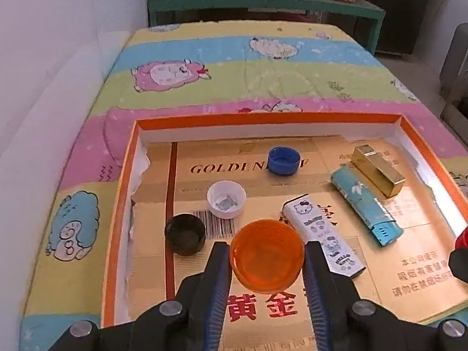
Measured in 3D, the distance from the black cap at (x=185, y=234) to the orange-rimmed tray at (x=272, y=122) is 0.152 m.
The breadth of the black cap at (x=185, y=234) is about 0.030 m.
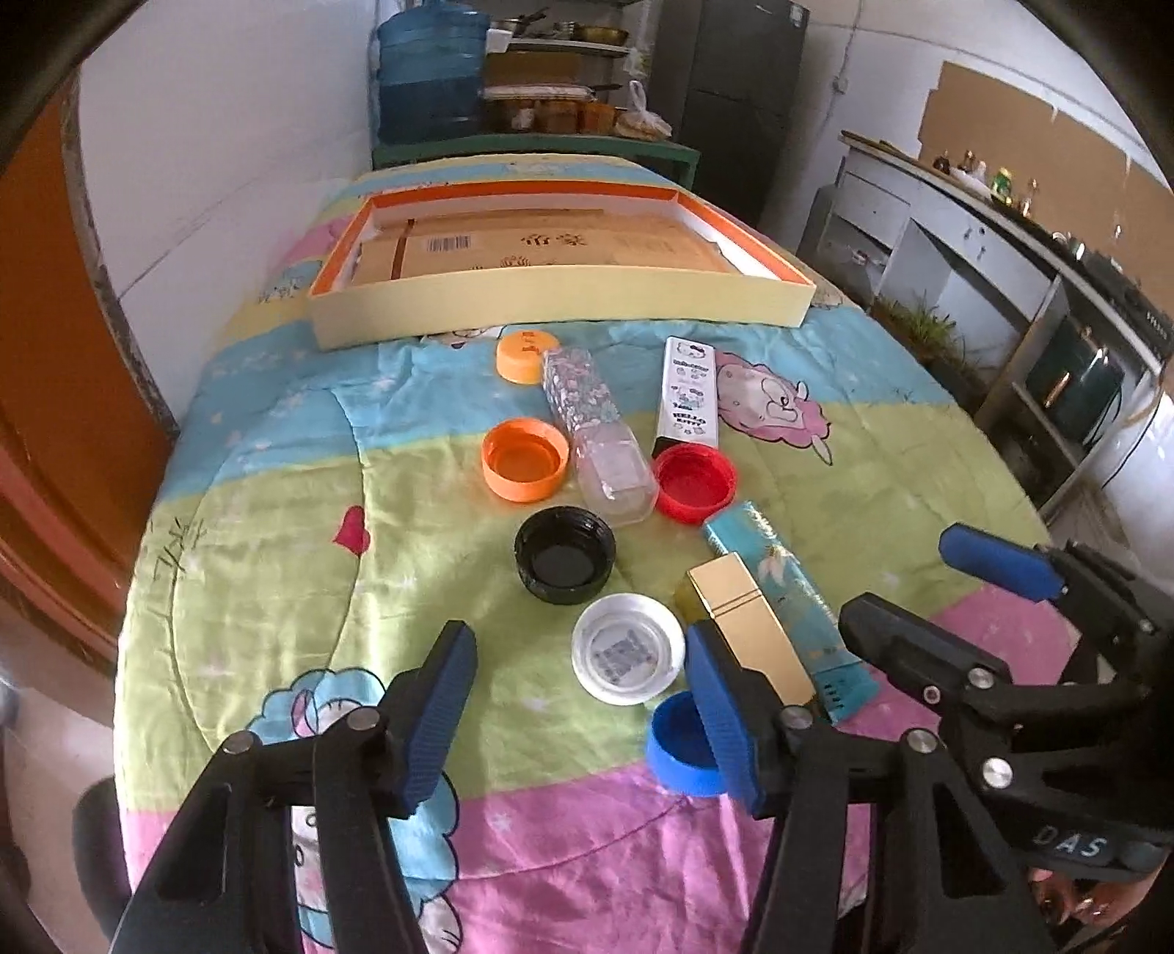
Measured in 3D, the distance from the gold box at (x=749, y=628) to the shallow orange-rimmed cardboard tray at (x=558, y=301) is 0.182 m.
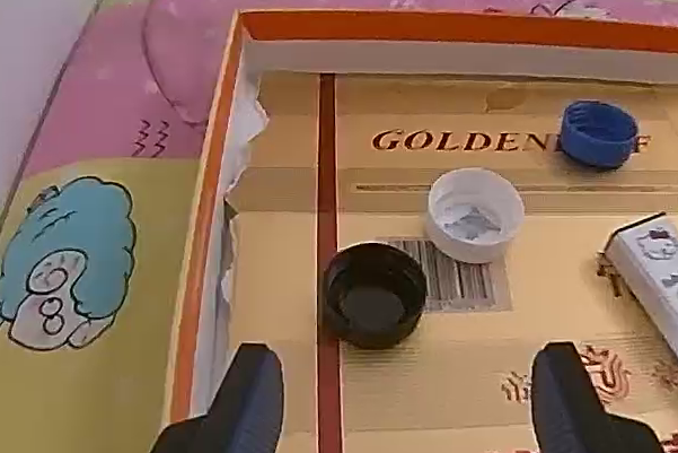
Measured in 3D, the distance from the tray at (x=645, y=165) to the black cap at (x=376, y=294) is 0.128 m.
